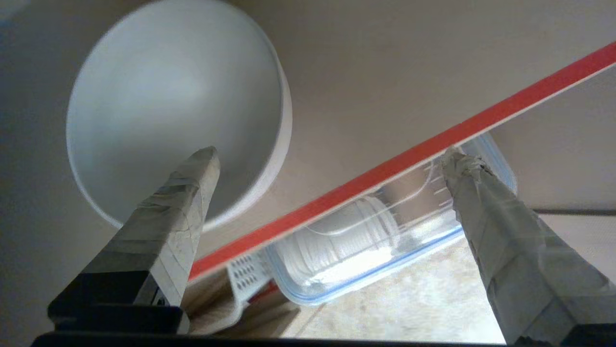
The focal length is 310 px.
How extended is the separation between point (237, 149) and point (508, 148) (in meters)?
0.33

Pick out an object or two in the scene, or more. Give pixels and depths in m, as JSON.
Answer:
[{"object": "white bowl", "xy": [177, 111], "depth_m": 0.171}]

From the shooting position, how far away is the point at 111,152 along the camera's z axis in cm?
15.6

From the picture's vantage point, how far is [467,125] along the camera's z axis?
16.9 cm

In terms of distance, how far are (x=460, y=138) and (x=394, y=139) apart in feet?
0.12

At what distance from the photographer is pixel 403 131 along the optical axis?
17.5 cm

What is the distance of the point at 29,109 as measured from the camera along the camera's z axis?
23.6 centimetres

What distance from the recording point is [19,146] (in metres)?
0.23

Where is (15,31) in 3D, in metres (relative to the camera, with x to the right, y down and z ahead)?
(-0.241, -0.117, 0.249)

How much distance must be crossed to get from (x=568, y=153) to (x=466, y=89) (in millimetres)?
183

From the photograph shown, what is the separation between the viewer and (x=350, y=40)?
18.2 cm

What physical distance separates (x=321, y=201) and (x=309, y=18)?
11.1cm

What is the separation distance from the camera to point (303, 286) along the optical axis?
0.37m

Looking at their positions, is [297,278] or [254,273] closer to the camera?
[297,278]

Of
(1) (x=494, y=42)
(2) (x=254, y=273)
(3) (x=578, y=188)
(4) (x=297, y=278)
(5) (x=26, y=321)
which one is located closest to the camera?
(1) (x=494, y=42)

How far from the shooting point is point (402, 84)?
0.577 feet

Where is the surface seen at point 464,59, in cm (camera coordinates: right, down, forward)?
(8.6, -6.5, 17.1)

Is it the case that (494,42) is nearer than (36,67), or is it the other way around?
(494,42)
